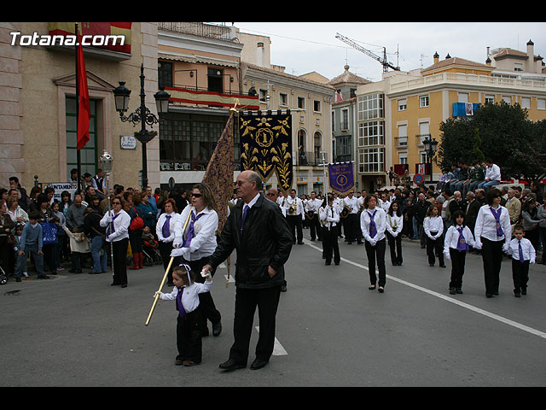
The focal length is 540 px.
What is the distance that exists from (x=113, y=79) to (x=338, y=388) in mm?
18128

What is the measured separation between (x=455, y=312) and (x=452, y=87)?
1929 inches

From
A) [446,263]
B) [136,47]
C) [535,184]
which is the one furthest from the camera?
[136,47]

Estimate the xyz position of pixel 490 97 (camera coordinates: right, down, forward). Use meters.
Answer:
(22.25, -10.93, 54.78)

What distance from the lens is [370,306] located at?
8.45m

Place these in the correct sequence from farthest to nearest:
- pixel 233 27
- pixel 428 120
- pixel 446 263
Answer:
1. pixel 428 120
2. pixel 233 27
3. pixel 446 263

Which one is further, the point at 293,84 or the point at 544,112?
the point at 544,112

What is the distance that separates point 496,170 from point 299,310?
1253 cm

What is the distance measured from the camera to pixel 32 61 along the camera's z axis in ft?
59.0

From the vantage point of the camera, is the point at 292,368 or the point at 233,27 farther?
the point at 233,27

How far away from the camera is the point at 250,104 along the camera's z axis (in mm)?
37281

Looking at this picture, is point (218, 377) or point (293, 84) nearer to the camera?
point (218, 377)

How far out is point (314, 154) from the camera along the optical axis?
49219 millimetres

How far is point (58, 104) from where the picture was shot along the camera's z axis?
18.7 metres

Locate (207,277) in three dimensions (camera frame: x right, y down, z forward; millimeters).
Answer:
(-710, 785, 5840)

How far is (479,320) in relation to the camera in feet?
24.7

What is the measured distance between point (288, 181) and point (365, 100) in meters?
49.1

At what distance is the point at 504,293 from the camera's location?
9.72 m

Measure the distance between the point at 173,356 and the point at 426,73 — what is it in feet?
197

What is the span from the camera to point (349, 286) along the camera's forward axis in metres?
10.3

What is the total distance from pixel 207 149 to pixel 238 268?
1242 inches

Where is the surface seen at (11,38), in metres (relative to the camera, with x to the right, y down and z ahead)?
(-8.35, -5.30, 17.14)

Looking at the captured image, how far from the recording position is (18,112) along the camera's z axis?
17594 mm
